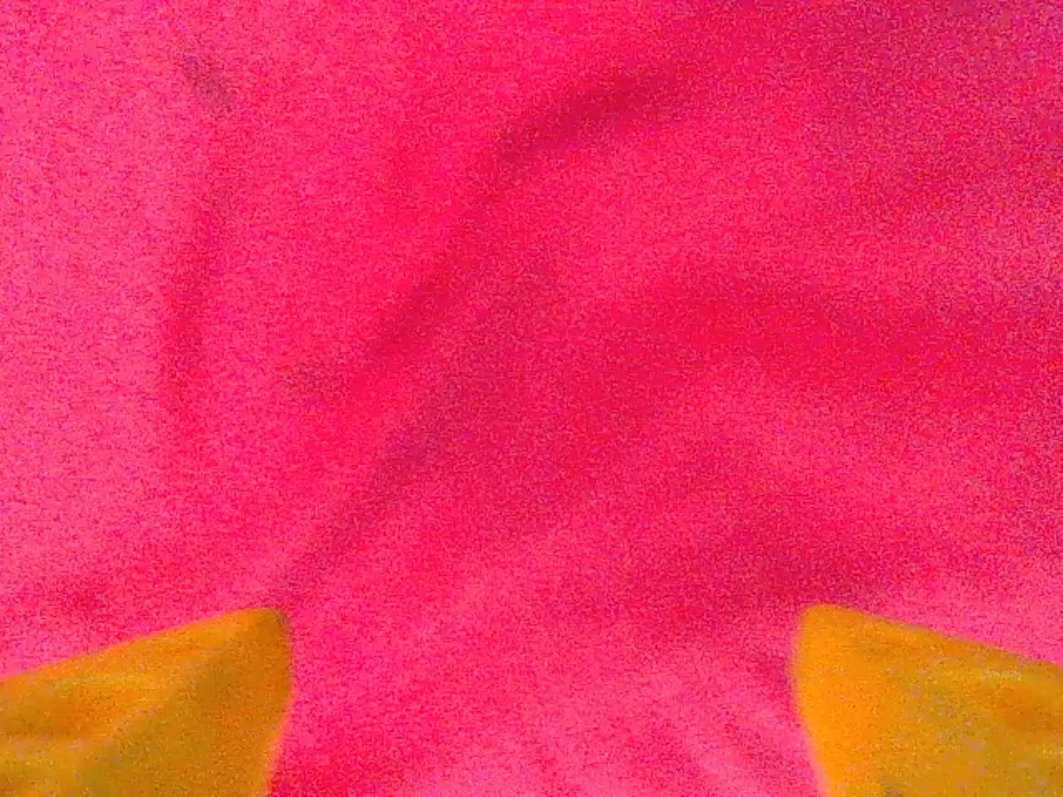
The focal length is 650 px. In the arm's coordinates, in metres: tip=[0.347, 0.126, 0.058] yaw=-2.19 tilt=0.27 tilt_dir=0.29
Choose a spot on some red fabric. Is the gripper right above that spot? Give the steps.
Red fabric: at (540, 347)
Spot straight below the gripper: (582, 513)
Offset right in the picture ≈ -0.009 m
Offset up in the picture ≈ 0.033 m
Picture right, in the arm's axes = (cos(yaw), sin(yaw)) = (cos(-2.19), sin(-2.19)) = (-0.580, -0.814)
Picture up, in the arm's axes = (-sin(yaw), cos(yaw)) = (0.814, -0.580)
Move = offset right × picture right + offset up × picture up = -0.009 × (-0.580, -0.814) + 0.033 × (0.814, -0.580) = (0.032, -0.012) m
New position = tip + move = (0.347, 0.126) + (0.032, -0.012) = (0.379, 0.114) m
Length of the move = √(0.032² + (-0.012)²) = 0.034 m
Lined up (within 0.02 m)? 0.034 ≥ 0.02, so no
